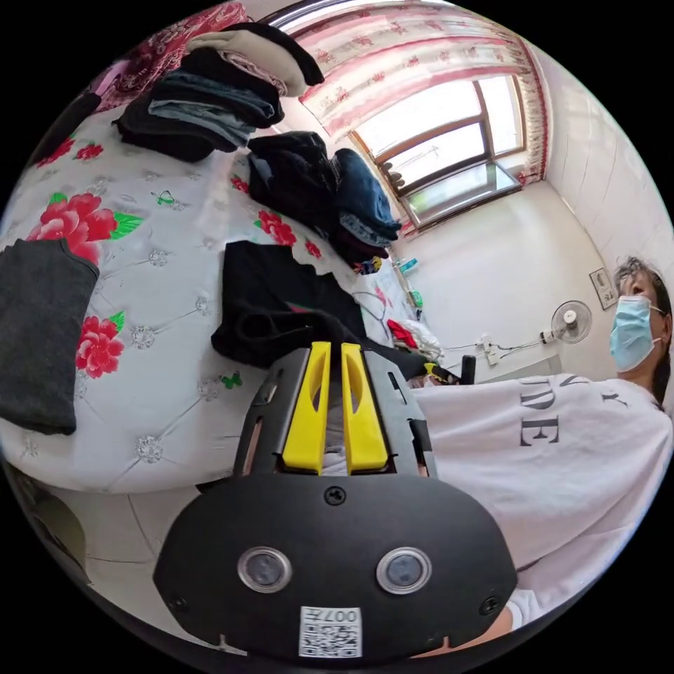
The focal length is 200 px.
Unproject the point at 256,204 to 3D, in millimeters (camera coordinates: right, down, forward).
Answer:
(-254, -414, 482)

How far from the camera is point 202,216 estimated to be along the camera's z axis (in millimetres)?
315

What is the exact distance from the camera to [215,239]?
33.4cm

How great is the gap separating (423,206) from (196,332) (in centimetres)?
287.7

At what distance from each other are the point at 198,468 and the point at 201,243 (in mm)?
389

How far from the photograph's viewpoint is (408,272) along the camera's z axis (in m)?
2.395

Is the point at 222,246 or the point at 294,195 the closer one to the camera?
the point at 222,246

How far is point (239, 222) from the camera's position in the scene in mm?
406

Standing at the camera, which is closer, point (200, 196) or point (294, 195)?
point (200, 196)

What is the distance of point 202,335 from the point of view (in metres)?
0.269

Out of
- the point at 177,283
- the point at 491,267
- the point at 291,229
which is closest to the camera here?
the point at 177,283

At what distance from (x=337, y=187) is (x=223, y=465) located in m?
0.831

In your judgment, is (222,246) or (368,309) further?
(368,309)

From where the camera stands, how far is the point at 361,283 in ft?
3.153

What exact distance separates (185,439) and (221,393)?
0.089 meters

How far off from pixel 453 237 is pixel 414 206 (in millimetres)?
694

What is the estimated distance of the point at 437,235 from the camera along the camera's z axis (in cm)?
210.7

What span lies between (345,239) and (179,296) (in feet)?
2.262

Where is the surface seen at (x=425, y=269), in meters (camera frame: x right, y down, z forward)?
(1.076, -0.901, 2.255)

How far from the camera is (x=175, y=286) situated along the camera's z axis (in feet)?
0.810

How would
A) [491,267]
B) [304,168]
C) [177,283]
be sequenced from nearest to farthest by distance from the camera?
[177,283] < [304,168] < [491,267]

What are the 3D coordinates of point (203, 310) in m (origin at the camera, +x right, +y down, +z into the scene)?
(-0.230, -0.052, 0.282)

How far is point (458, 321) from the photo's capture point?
202.2 cm
